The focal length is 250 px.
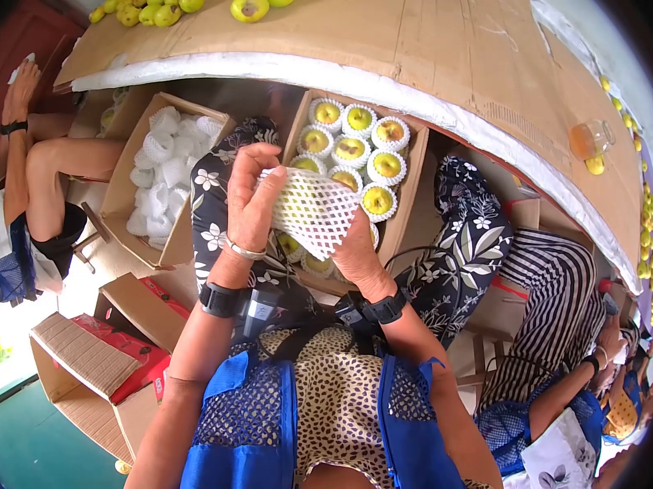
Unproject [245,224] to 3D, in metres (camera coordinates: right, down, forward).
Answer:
(-0.079, -0.020, 0.238)

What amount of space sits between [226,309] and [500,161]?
46.2 centimetres

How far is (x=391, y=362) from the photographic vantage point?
0.246 meters

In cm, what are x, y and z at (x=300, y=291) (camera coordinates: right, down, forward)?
(-4.5, 8.2, 42.9)

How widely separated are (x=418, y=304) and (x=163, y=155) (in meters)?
0.635

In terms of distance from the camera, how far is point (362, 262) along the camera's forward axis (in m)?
0.286

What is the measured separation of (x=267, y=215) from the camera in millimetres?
242

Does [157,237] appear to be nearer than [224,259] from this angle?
No

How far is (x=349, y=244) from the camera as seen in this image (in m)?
0.276

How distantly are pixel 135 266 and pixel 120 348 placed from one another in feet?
1.427

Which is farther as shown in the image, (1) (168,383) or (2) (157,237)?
(2) (157,237)

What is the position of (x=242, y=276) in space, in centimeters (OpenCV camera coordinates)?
(-9.4, 3.6, 26.8)

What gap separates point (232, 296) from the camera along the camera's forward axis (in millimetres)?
262

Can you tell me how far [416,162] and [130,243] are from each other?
0.708m

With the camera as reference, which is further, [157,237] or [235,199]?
[157,237]

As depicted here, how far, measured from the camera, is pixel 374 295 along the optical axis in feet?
0.991

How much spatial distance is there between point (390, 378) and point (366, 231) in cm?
16.8

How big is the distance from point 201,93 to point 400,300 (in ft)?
2.993

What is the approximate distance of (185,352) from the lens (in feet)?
0.806

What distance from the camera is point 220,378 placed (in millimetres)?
227

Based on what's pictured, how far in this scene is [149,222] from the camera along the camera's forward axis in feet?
1.776
